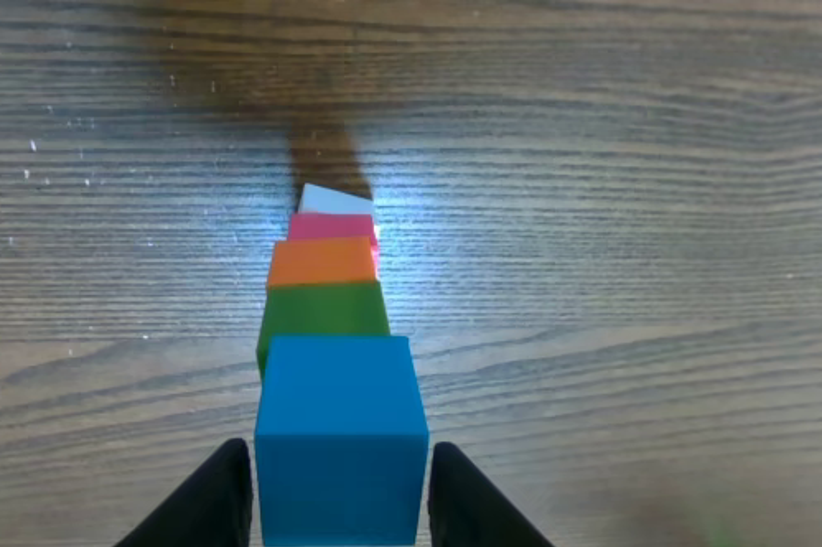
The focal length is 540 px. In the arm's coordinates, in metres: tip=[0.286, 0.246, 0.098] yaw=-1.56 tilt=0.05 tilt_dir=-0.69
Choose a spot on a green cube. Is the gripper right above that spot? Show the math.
Green cube: at (323, 310)
Where the gripper would land: (343, 467)
Error right in the image ≈ -0.004 m
Error up in the image ≈ 0.018 m
Image right, in the arm's axes = (cos(yaw), sin(yaw)) = (cos(-1.56), sin(-1.56)) = (0.011, -1.000)
Image up, in the arm's axes = (-sin(yaw), cos(yaw)) = (1.000, 0.011)
Move = error right × image right + error up × image up = -0.004 × (0.011, -1.000) + 0.018 × (1.000, 0.011) = (0.018, 0.004) m
New position = tip + move = (0.286, 0.246) + (0.018, 0.004) = (0.304, 0.250) m
Length of the move = √(0.018² + 0.004²) = 0.018 m
Lined up (within 0.02 m)? 0.018 < 0.02, so yes
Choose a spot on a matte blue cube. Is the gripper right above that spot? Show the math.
Matte blue cube: at (340, 437)
Where the gripper would land: (343, 467)
Error right in the image ≈ -0.001 m
Error up in the image ≈ 0.018 m
Image right, in the arm's axes = (cos(yaw), sin(yaw)) = (cos(-1.56), sin(-1.56)) = (0.011, -1.000)
Image up, in the arm's axes = (-sin(yaw), cos(yaw)) = (1.000, 0.011)
Move = error right × image right + error up × image up = -0.001 × (0.011, -1.000) + 0.018 × (1.000, 0.011) = (0.018, 0.001) m
New position = tip + move = (0.286, 0.246) + (0.018, 0.001) = (0.304, 0.247) m
Length of the move = √(0.018² + 0.001²) = 0.018 m
Lined up (within 0.02 m)? 0.018 < 0.02, so yes
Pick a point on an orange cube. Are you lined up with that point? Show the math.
Orange cube: at (322, 261)
Where the gripper would land: (343, 467)
Error right in the image ≈ -0.005 m
Error up in the image ≈ 0.022 m
Image right, in the arm's axes = (cos(yaw), sin(yaw)) = (cos(-1.56), sin(-1.56)) = (0.011, -1.000)
Image up, in the arm's axes = (-sin(yaw), cos(yaw)) = (1.000, 0.011)
Move = error right × image right + error up × image up = -0.005 × (0.011, -1.000) + 0.022 × (1.000, 0.011) = (0.022, 0.005) m
New position = tip + move = (0.286, 0.246) + (0.022, 0.005) = (0.308, 0.251) m
Length of the move = √(0.022² + 0.005²) = 0.023 m
Lined up (within 0.02 m)? 0.023 ≥ 0.02, so no
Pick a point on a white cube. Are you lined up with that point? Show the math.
White cube: at (335, 200)
Where the gripper would land: (343, 467)
Error right in the image ≈ -0.001 m
Error up in the image ≈ 0.020 m
Image right, in the arm's axes = (cos(yaw), sin(yaw)) = (cos(-1.56), sin(-1.56)) = (0.011, -1.000)
Image up, in the arm's axes = (-sin(yaw), cos(yaw)) = (1.000, 0.011)
Move = error right × image right + error up × image up = -0.001 × (0.011, -1.000) + 0.020 × (1.000, 0.011) = (0.020, 0.001) m
New position = tip + move = (0.286, 0.246) + (0.020, 0.001) = (0.306, 0.247) m
Length of the move = √(0.020² + 0.001²) = 0.02002 m
Lined up (within 0.02 m)? 0.02002 ≥ 0.02, so no
